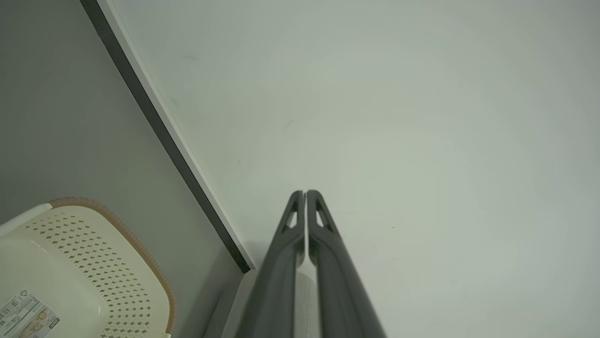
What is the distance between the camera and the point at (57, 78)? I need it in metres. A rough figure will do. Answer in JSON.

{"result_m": 0.42}

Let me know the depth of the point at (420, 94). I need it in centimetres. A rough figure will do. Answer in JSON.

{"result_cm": 52}

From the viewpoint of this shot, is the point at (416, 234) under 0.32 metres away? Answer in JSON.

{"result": false}

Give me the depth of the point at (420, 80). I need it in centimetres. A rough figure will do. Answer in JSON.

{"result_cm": 51}

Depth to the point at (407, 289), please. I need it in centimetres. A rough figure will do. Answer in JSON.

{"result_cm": 88}

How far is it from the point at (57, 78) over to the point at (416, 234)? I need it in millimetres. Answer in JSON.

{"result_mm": 978}

